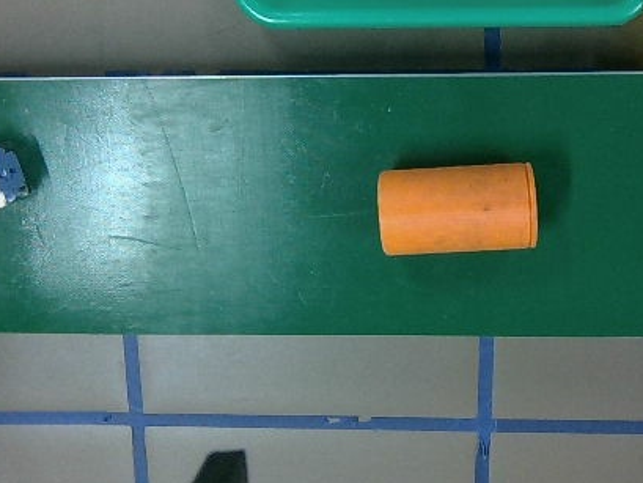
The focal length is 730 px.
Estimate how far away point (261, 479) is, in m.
0.524
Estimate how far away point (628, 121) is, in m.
0.398
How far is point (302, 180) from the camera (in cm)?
41.2
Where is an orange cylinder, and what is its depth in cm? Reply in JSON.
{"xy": [462, 208], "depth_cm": 37.6}
